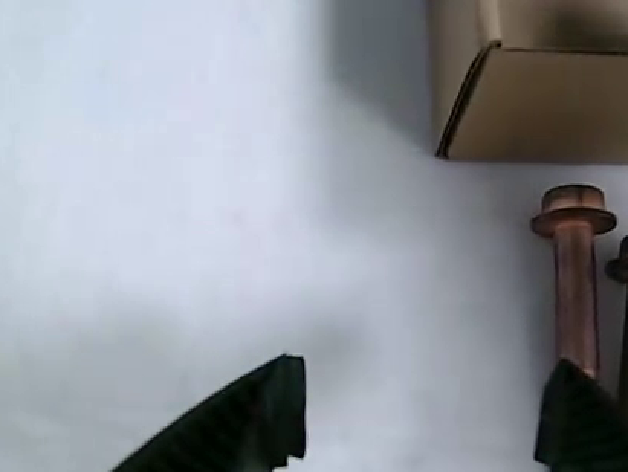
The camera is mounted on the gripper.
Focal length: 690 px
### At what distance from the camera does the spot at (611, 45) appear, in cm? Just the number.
21.1

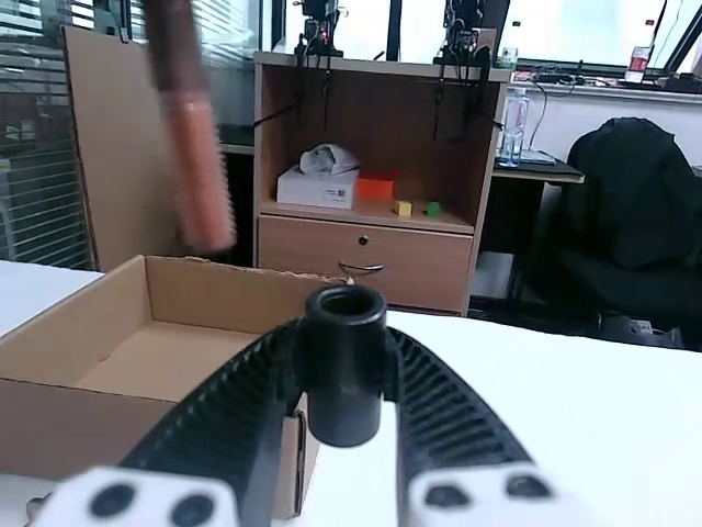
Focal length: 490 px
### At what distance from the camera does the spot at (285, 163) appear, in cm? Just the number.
135.3

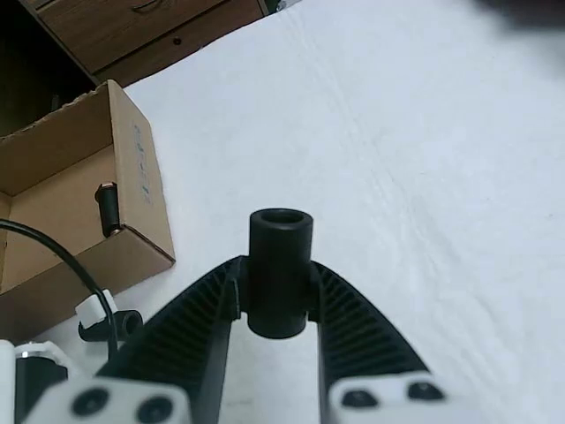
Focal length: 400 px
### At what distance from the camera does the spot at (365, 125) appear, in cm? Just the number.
28.2

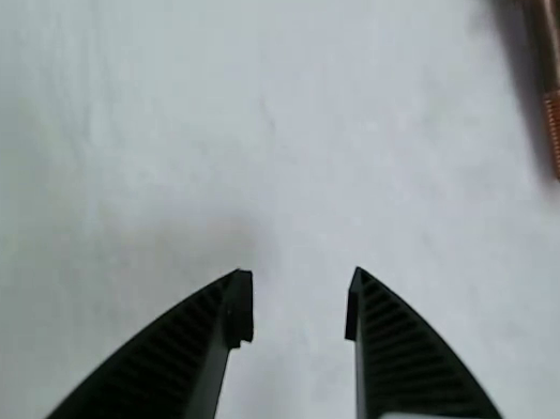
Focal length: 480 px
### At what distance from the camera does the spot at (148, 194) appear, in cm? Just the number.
18.8

